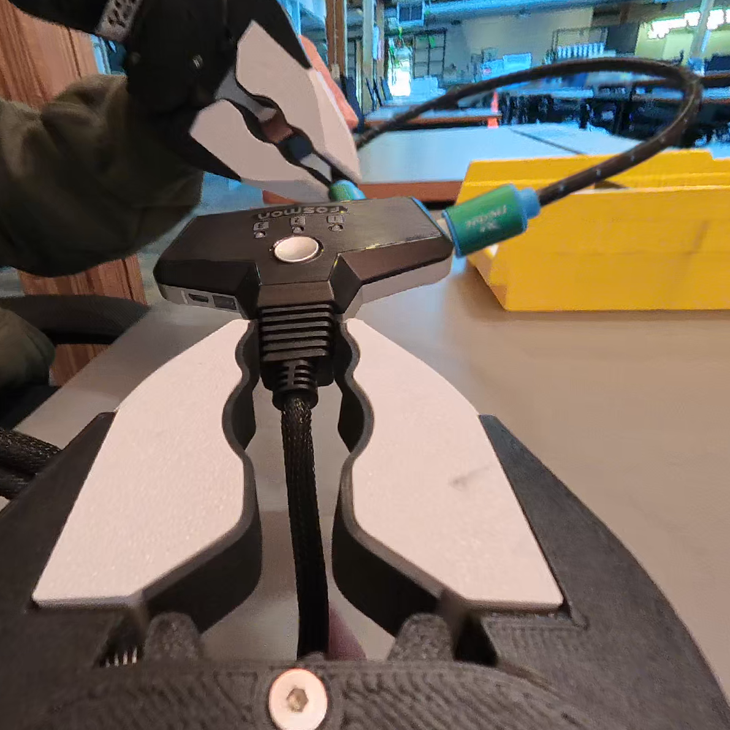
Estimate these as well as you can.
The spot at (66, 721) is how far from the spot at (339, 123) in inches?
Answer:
9.7 in
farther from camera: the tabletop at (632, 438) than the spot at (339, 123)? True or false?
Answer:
True
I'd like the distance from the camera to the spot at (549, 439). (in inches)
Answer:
11.6 in
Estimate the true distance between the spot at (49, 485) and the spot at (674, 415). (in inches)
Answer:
13.2 in
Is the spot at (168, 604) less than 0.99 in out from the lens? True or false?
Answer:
False
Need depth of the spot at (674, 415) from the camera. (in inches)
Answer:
12.6 in
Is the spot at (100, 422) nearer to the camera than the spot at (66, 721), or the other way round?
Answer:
The spot at (66, 721)
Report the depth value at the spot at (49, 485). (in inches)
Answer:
2.9 in
